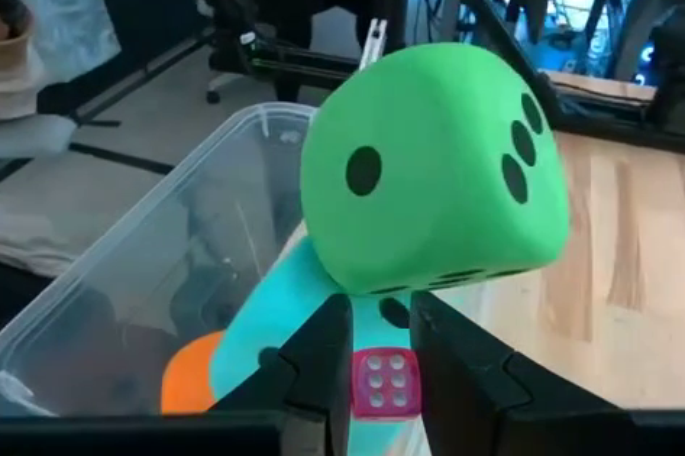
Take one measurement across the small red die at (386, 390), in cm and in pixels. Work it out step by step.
Real size ≈ 1.4 cm
Endpoints: (386, 348), (386, 419)
Size in the image = 419 − 348 = 71 px
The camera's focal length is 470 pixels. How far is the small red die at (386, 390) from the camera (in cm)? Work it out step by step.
Distance = focal length × real size / size in the image = 470 × 1.4 / 71 = 9.3 cm
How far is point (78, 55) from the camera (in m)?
2.141
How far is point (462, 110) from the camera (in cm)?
14.3
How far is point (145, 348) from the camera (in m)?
0.274
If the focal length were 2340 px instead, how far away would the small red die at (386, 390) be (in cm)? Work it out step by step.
Distance = focal length × real size / size in the image = 2340 × 1.4 / 71 = 46.1 cm
